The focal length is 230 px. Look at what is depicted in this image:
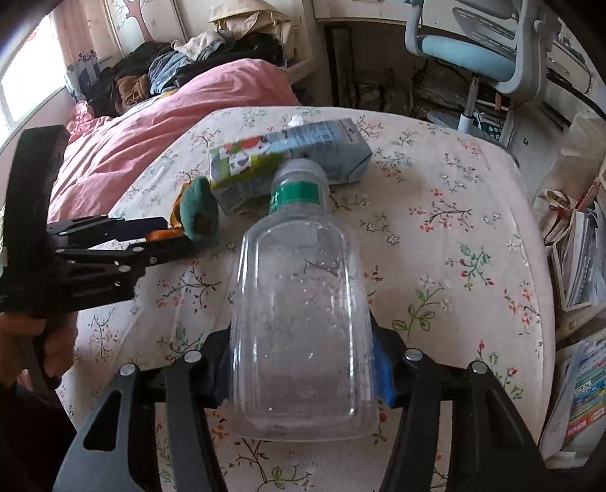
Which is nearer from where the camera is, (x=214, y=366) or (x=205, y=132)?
(x=214, y=366)

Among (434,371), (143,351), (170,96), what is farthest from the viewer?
(170,96)

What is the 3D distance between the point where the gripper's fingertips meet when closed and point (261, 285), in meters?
0.045

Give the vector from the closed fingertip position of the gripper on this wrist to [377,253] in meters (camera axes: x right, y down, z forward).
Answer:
(0.050, -0.037, 0.025)

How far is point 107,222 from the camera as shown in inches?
5.78

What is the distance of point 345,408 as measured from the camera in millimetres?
70

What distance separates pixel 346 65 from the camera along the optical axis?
91.8cm

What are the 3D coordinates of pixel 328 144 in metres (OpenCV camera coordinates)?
(0.018, -0.077, 0.150)

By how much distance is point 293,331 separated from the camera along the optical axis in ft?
0.280

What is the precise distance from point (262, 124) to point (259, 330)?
28.3 centimetres

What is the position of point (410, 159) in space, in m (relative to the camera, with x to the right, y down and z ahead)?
(0.109, -0.096, 0.203)

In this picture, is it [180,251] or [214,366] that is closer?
[214,366]

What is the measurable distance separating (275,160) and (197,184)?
0.191 feet

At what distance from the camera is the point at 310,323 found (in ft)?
0.284

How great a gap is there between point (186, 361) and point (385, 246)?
13.9 centimetres

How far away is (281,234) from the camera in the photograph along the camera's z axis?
0.107 metres

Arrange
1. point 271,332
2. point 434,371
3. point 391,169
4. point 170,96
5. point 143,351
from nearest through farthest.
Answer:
point 434,371
point 271,332
point 143,351
point 391,169
point 170,96

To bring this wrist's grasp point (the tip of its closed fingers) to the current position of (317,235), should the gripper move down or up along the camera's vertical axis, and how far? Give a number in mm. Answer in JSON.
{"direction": "up", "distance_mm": 45}

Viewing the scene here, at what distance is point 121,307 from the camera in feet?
0.512

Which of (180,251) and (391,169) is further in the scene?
(391,169)

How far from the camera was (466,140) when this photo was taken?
0.701 ft

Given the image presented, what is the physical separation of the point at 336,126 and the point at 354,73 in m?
1.265

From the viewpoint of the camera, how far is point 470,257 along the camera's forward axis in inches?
5.45

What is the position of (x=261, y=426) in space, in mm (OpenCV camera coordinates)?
(-15, 62, 67)

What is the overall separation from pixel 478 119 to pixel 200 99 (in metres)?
1.172

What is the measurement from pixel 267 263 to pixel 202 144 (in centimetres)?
27.0

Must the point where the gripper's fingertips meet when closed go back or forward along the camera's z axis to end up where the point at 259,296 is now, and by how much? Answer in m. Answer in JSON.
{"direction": "back", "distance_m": 0.036}
